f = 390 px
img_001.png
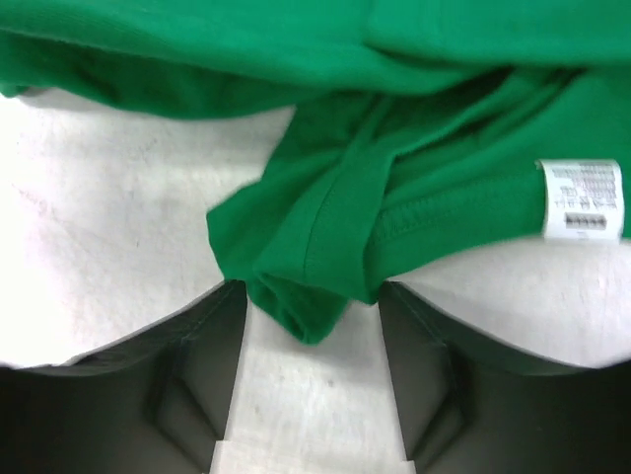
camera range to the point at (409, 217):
14.4 centimeters.
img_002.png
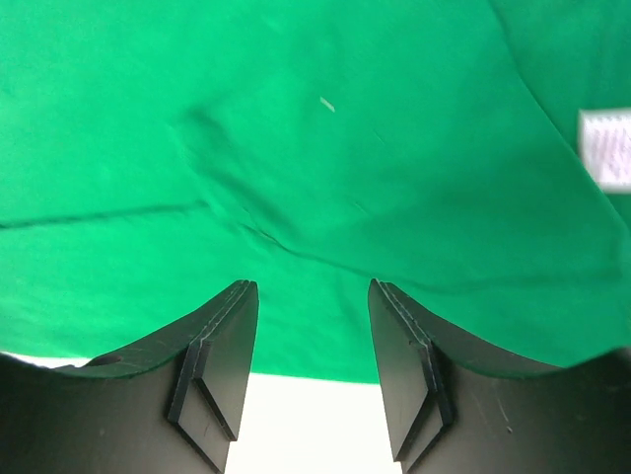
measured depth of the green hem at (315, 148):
20.6 centimeters.
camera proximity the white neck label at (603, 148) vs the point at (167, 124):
The white neck label at (603, 148).
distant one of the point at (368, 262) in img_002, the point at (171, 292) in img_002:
The point at (171, 292) in img_002.
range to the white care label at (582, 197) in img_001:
14.2 centimeters.
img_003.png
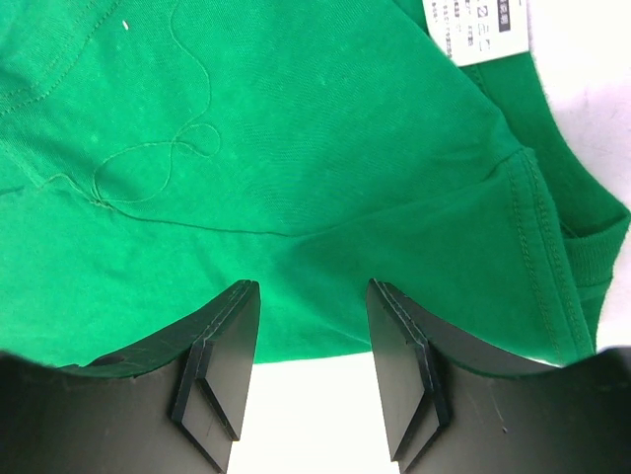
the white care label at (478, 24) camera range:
12.6 centimeters.
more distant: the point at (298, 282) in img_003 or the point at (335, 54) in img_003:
The point at (298, 282) in img_003.
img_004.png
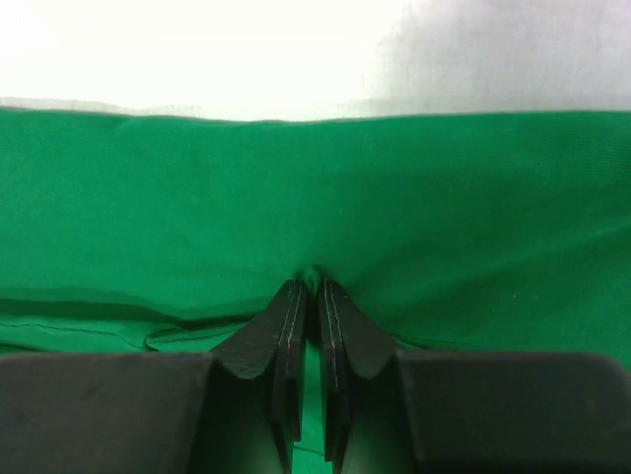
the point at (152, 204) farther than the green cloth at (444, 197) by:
2.2 centimeters.
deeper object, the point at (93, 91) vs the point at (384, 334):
The point at (93, 91).
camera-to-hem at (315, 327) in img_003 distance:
18.2 centimeters.
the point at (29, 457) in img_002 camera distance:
3.8 centimeters.
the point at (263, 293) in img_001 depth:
16.4 centimeters.
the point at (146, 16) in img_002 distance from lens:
21.4 centimeters.
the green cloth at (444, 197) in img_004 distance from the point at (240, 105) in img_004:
7.6 centimeters.
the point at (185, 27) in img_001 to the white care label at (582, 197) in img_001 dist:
15.1 centimeters.
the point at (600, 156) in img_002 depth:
16.7 centimeters.
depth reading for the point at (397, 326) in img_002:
10.2 centimeters.
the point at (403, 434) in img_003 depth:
9.4 centimeters.
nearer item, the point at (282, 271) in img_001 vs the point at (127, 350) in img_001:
The point at (127, 350) in img_001.
